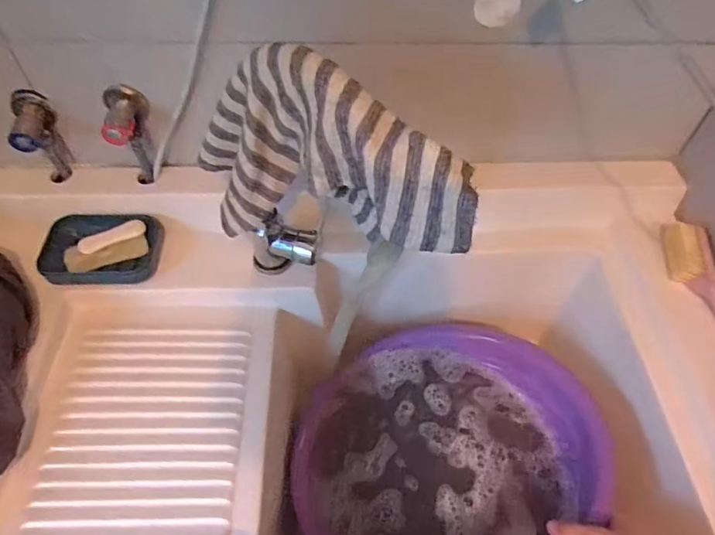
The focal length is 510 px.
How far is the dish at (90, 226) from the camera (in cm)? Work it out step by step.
Endpoints: (39, 252), (161, 251)
Physical size ≈ 14.8 cm
Size in pixels = √((161 − 39)² + (252 − 251)²) = 122 px
Depth = focal length × physical size ÷ size in pixels = 510 × 14.8 ÷ 122 = 61.9 cm
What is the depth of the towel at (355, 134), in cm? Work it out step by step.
Endpoints: (200, 167), (473, 168)
Physical size ≈ 22.3 cm
Size in pixels = √((473 − 200)² + (168 − 167)²) = 273 px
Depth = focal length × physical size ÷ size in pixels = 510 × 22.3 ÷ 273 = 41.7 cm
